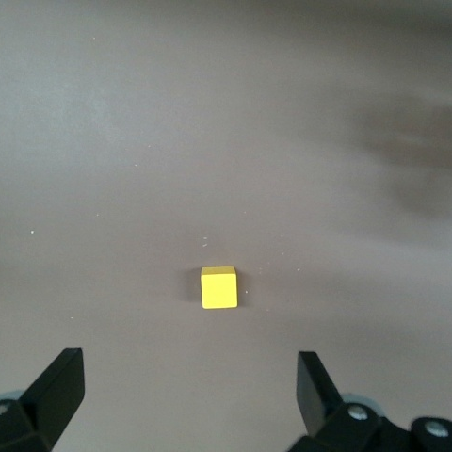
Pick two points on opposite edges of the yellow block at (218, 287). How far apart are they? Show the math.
Real size ≈ 4.8 cm
Edge pixels: (202, 288), (236, 286)
Apparent size = √((236 - 202)² + (288 - 286)²) = 34 px
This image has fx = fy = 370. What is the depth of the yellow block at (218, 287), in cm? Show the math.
Depth = focal length · real size / apparent size = 370 · 4.8 / 34 = 52.2 cm
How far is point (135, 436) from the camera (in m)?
0.599
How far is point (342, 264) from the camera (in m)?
0.563
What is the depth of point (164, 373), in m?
0.586
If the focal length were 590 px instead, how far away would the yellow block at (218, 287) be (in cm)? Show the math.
Depth = focal length · real size / apparent size = 590 · 4.8 / 34 = 83.3 cm
